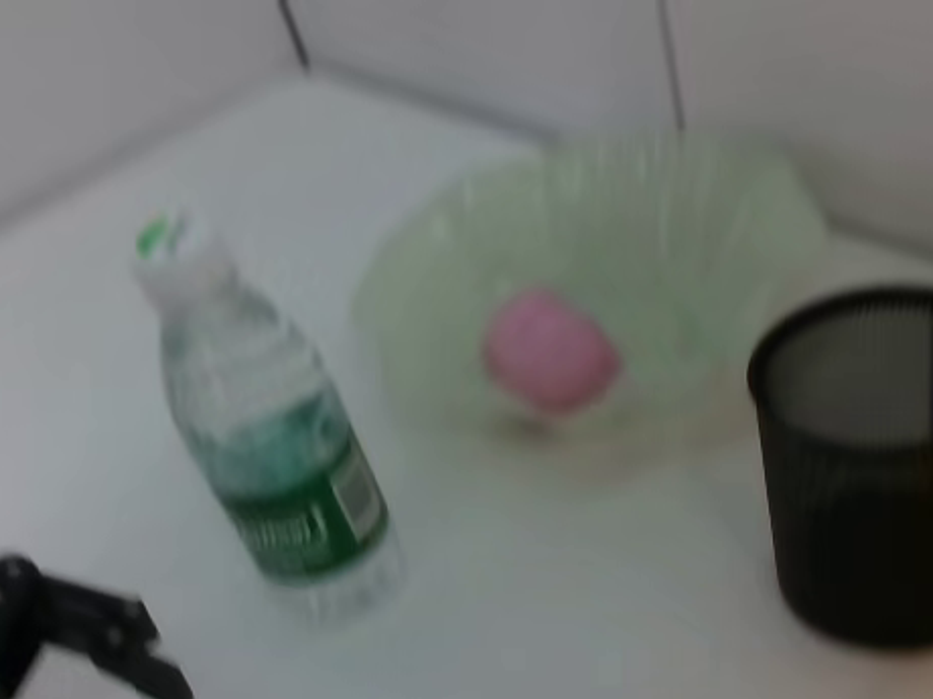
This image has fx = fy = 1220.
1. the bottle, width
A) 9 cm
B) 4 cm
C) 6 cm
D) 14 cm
C
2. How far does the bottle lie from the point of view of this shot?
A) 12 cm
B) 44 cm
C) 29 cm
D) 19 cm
B
